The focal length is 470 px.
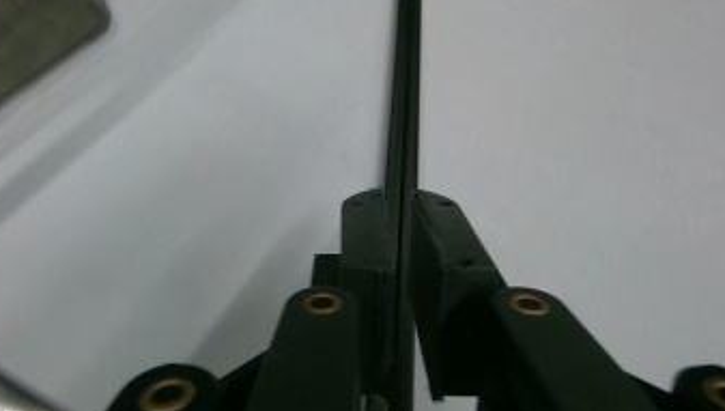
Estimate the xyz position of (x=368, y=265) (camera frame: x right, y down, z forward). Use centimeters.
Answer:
(0.1, 1.0, 7.8)

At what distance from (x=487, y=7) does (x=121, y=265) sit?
176mm

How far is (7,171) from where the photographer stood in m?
0.139

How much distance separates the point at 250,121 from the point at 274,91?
0.051 feet

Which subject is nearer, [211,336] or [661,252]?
[211,336]

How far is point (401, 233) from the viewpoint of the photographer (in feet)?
0.459

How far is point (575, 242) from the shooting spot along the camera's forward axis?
156 millimetres

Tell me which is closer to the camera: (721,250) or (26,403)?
(26,403)

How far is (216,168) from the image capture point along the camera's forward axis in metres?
0.149

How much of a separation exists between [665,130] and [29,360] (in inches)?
8.92

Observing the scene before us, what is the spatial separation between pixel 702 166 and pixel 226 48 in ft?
0.610

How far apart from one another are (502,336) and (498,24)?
0.168m

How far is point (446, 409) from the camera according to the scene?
0.378 feet

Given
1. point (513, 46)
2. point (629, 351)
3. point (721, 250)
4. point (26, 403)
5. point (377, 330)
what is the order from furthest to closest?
point (513, 46), point (721, 250), point (629, 351), point (26, 403), point (377, 330)

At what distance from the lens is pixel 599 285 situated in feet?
0.492

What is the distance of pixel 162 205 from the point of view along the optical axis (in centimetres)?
14.1

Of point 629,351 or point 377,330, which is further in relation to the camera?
point 629,351

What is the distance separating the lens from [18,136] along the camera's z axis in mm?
145

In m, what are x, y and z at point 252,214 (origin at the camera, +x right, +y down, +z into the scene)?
(-0.034, 0.003, 0.144)

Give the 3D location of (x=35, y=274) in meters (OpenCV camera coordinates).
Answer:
(-0.091, 0.019, 0.127)

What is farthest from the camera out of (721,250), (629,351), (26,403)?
(721,250)

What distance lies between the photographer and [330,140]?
160 mm

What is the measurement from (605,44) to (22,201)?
0.228 metres
